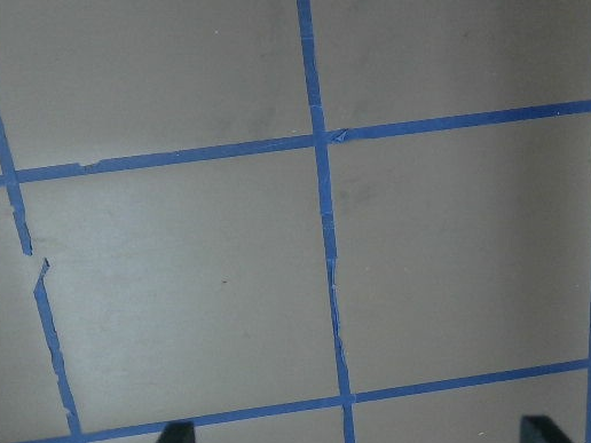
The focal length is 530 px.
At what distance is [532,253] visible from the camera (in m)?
0.463

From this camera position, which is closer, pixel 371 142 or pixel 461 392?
pixel 371 142

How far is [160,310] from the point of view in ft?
1.499

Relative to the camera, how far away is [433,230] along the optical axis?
17.84 inches

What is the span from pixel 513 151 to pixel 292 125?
0.186m

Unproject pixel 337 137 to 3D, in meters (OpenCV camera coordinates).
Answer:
(0.034, -0.067, 0.430)

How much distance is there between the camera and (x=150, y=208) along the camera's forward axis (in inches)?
17.17

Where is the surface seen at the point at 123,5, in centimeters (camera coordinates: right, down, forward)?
(-12.6, -15.9, 40.0)

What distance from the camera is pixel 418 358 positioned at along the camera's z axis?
1.579ft

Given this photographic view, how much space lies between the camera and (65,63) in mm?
407

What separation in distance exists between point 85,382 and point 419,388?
301 millimetres

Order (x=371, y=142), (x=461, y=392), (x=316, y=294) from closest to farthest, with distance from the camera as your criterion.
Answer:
(x=371, y=142), (x=316, y=294), (x=461, y=392)

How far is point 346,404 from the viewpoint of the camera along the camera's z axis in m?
0.489

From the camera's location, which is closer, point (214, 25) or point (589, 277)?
point (214, 25)

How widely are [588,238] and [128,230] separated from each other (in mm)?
395

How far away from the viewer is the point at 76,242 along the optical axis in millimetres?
439

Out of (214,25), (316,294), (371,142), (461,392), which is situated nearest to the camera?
(214,25)

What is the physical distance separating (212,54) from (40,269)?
224mm

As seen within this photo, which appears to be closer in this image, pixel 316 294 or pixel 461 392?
pixel 316 294

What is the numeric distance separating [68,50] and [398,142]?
0.261 metres

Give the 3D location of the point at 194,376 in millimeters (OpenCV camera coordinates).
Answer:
(-90, 138, 473)

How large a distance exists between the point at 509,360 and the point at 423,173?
19.9cm

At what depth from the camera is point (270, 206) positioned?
0.441m
